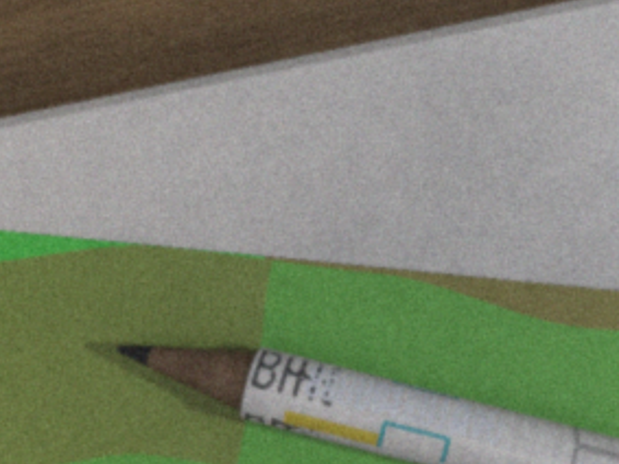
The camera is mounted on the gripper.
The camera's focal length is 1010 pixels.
Seen from the camera, of the spot at pixel [335, 270] and the spot at pixel [57, 53] the further one is the spot at pixel [57, 53].
The marker @ [519, 451] lies at roughly 172mm from the camera.
From the spot at pixel [106, 357] to the marker @ [519, 451] it is 79mm.
As the crow flies, the spot at pixel [57, 53] to the spot at pixel [335, 270] is 721mm.
